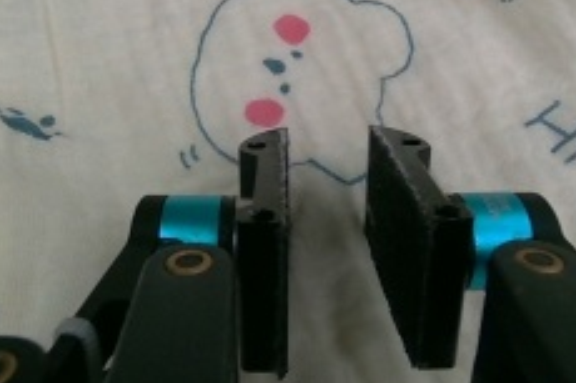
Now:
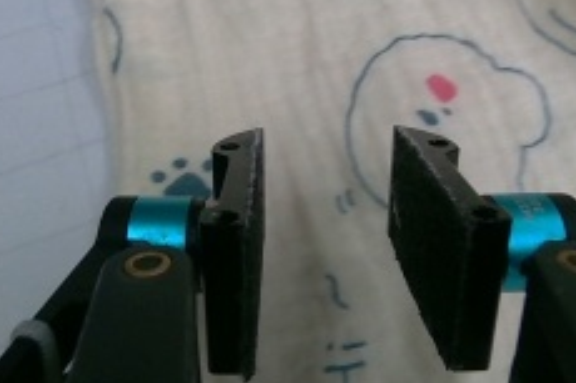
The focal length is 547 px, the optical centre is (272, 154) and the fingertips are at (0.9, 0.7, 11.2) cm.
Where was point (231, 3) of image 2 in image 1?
out of view
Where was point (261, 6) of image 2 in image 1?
out of view
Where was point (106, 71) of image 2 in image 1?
out of view
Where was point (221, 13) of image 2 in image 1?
out of view
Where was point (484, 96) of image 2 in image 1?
[339, 32]
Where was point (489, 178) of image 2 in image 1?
[345, 116]
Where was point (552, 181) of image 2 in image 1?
[415, 110]
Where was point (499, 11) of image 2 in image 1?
out of view
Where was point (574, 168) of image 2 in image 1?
[439, 96]
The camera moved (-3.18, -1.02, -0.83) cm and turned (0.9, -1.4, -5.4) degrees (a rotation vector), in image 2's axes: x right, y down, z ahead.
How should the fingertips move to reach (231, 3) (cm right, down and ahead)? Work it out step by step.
Match in image 1: out of view, so can't triangulate
Depth by eye ≈ 15.0 cm
Right of the camera = (x − centre x) × depth / focal length = (231 − 272) × 15.0 / 547 = -1.1 cm
Down from the camera = (y − centre y) × depth / focal length = (3 − 154) × 15.0 / 547 = -4.1 cm
From the fingertips = (right, down, depth) − fingertips = (-1.1, -4.1, 15.0) − (0.9, 0.7, 11.2) = (-2.0, -4.8, 3.8) cm
Would the fingertips close on that exact spot? no
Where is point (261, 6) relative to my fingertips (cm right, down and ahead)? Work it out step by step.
Match in image 1: out of view, so can't triangulate
Depth by eye ≈ 15.0 cm
Right of the camera = (x − centre x) × depth / focal length = (261 − 272) × 15.0 / 547 = -0.3 cm
Down from the camera = (y − centre y) × depth / focal length = (6 − 154) × 15.0 / 547 = -4.1 cm
From the fingertips = (right, down, depth) − fingertips = (-0.3, -4.1, 15.0) − (0.9, 0.7, 11.2) = (-1.2, -4.8, 3.8) cm
Would the fingertips close on that exact spot? no
